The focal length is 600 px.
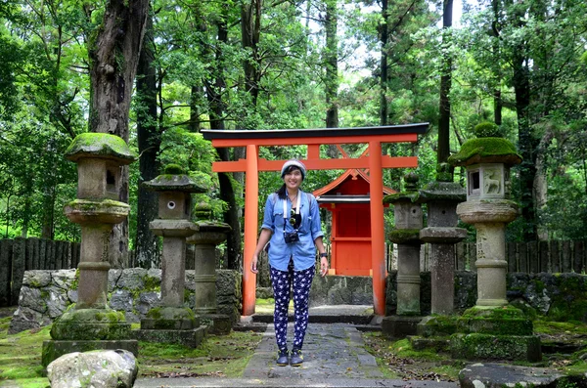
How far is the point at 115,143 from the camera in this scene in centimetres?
592

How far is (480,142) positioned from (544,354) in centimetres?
238

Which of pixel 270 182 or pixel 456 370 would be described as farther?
pixel 270 182

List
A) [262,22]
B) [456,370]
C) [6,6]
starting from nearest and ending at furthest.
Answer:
[456,370]
[6,6]
[262,22]

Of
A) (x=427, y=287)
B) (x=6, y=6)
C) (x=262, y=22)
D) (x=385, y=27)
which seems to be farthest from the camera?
(x=385, y=27)

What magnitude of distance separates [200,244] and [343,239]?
996cm

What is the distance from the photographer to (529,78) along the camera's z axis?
16.0 metres

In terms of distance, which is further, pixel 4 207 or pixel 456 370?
pixel 4 207

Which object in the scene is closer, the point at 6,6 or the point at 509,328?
the point at 509,328

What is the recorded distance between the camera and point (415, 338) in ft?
23.8

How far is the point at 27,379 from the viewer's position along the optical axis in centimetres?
472

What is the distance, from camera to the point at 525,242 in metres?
15.2

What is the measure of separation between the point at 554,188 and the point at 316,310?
11.4 meters

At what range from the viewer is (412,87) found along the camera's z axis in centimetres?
2333

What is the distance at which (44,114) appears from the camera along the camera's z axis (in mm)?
15570

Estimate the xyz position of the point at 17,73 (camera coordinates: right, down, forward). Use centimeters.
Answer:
(-638, -278, 1390)

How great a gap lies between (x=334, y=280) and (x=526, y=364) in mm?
10142

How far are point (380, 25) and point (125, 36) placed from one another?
1557cm

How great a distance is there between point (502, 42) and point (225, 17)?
24.9 ft

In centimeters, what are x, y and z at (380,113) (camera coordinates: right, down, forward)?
(342, -317, 2378)

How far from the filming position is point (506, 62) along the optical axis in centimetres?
1591

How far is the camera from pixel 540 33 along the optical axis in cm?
1435

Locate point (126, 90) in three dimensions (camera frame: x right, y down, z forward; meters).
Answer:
(-2.77, -1.72, 10.01)
